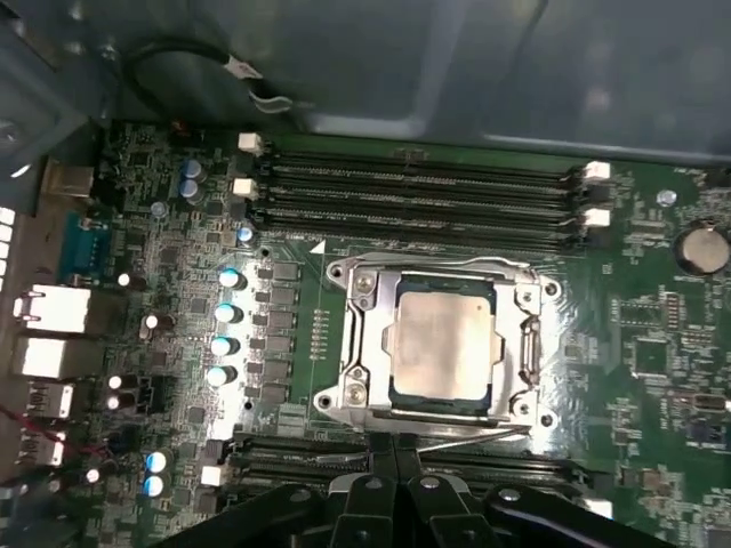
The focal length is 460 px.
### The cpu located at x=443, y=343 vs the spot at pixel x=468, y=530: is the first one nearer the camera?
No

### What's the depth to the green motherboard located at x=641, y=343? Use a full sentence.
The range from the camera to the green motherboard located at x=641, y=343 is 7.7 in.

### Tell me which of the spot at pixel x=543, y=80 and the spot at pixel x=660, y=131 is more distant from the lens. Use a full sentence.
Of the spot at pixel x=543, y=80 and the spot at pixel x=660, y=131, the camera is farther from the spot at pixel x=660, y=131.

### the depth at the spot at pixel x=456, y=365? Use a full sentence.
Measured from the camera, the spot at pixel x=456, y=365 is 7.3 in away.

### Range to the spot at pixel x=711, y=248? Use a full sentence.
The estimated depth of the spot at pixel x=711, y=248 from the camera is 7.7 in.

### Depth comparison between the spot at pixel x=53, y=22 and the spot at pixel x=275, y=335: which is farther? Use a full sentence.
For the spot at pixel x=53, y=22 versus the spot at pixel x=275, y=335, the deeper object is the spot at pixel x=275, y=335.

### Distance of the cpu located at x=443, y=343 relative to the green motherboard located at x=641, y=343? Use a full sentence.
The Euclidean distance from the green motherboard located at x=641, y=343 to the cpu located at x=443, y=343 measures 3.5 in.

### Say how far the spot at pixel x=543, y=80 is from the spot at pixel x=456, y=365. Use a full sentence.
The spot at pixel x=543, y=80 and the spot at pixel x=456, y=365 are 4.4 in apart.

